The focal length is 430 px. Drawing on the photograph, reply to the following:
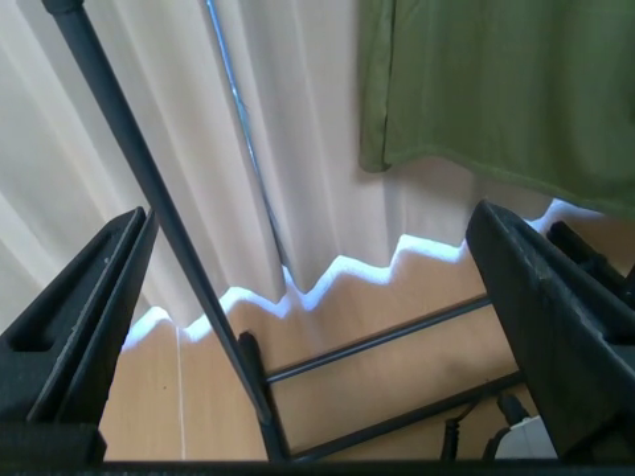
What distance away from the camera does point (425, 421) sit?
0.790 m

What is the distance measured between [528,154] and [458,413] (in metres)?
0.509

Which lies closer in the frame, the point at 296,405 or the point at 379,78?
the point at 379,78

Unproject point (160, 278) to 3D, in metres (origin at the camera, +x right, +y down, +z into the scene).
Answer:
(-0.299, 0.076, 0.792)

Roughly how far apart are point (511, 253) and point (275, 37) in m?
0.480

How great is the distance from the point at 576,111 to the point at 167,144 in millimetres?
496

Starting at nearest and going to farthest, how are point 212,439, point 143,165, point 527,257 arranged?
point 527,257, point 143,165, point 212,439

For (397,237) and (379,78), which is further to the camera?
(397,237)

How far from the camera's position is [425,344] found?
87.6 centimetres

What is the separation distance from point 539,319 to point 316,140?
1.835 feet

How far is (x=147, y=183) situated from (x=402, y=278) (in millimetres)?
778

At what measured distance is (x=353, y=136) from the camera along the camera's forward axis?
663 millimetres

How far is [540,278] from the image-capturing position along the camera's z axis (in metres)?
0.134

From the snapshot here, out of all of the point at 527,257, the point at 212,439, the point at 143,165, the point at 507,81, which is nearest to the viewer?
the point at 527,257

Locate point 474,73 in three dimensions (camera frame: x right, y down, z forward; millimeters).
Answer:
(156, -167, 450)

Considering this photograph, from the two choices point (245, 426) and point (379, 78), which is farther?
point (245, 426)

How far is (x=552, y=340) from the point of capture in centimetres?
12.7

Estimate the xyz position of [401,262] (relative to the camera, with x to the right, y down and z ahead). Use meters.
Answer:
(0.185, 0.055, 0.993)

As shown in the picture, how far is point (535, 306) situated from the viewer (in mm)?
134

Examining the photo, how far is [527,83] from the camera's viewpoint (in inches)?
17.10

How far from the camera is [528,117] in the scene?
45.8 centimetres

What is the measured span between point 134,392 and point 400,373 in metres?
0.551

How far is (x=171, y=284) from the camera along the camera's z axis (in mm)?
806
